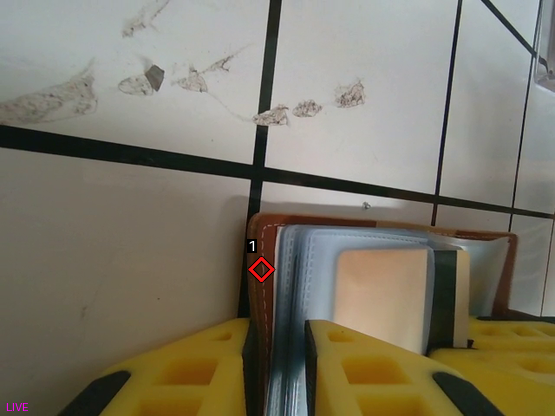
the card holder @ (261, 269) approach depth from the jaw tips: 6 mm.
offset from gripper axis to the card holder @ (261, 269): Left 5 mm, up 18 mm.
